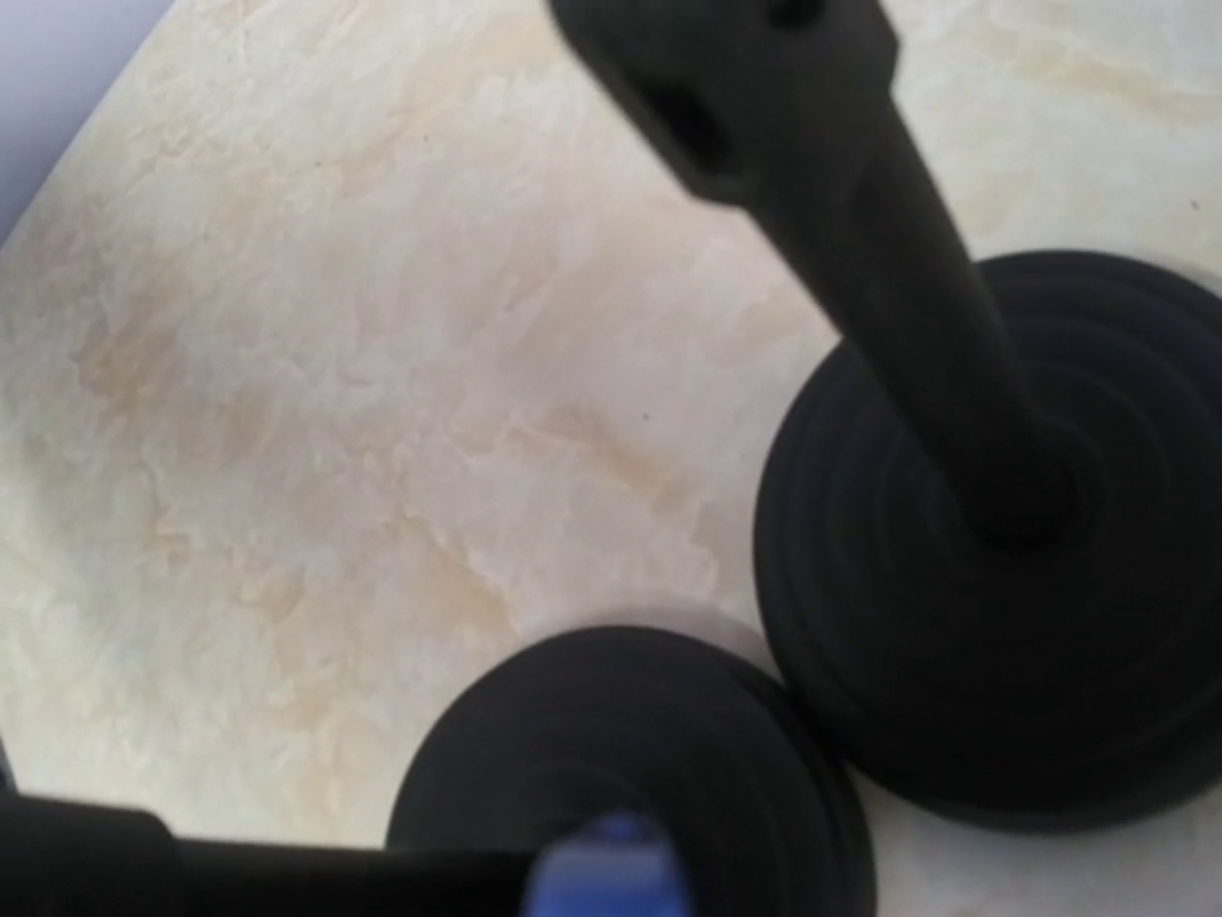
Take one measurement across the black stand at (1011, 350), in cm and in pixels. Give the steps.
True size ≈ 8.8 cm
Edges: (781, 429), (1198, 287)
Size in pixels = √((1198 − 781)² + (429 − 287)²) = 441 px
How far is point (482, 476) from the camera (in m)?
0.258
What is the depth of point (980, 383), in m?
0.128
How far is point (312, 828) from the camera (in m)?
0.246
